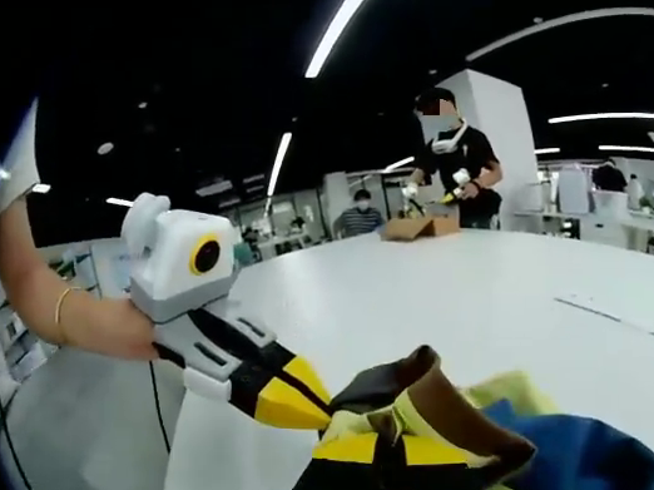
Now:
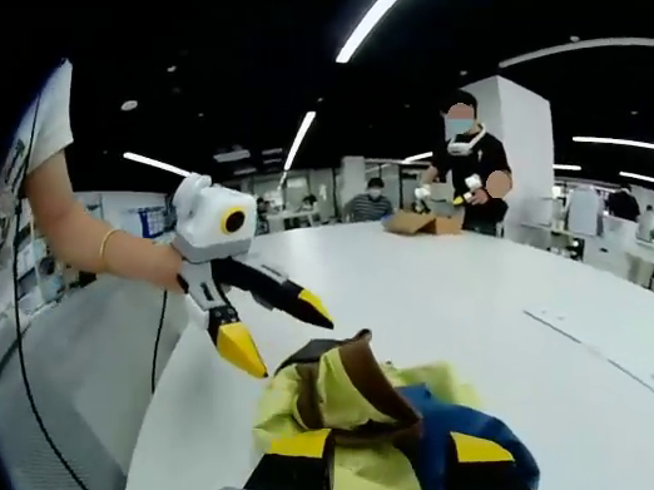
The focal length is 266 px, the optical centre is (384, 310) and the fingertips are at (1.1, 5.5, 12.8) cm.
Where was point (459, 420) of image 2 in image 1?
[558, 432]
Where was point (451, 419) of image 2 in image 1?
[549, 432]
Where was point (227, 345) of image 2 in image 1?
[271, 410]
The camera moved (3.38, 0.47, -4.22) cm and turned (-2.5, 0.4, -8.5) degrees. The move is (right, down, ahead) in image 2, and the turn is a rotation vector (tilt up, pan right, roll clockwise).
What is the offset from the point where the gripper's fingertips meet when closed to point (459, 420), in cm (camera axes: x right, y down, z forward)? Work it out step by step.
In image 1: (558, 432)
Lens distortion: too large to triangulate
Estimated depth ≈ 14.6 cm
Right of the camera ≈ 4.5 cm
Down from the camera ≈ 6.6 cm
From the fingertips = (right, down, depth) − fingertips = (4.5, 6.6, 14.6) − (1.1, 5.5, 12.8) = (3.4, 1.1, 1.8) cm
Between the fingers? no
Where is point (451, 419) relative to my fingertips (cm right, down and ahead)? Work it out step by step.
In image 1: (549, 432)
Lens distortion: too large to triangulate
Estimated depth ≈ 14.6 cm
Right of the camera ≈ 4.0 cm
Down from the camera ≈ 6.5 cm
From the fingertips = (right, down, depth) − fingertips = (4.0, 6.5, 14.6) − (1.1, 5.5, 12.8) = (2.9, 1.0, 1.8) cm
Between the fingers? no
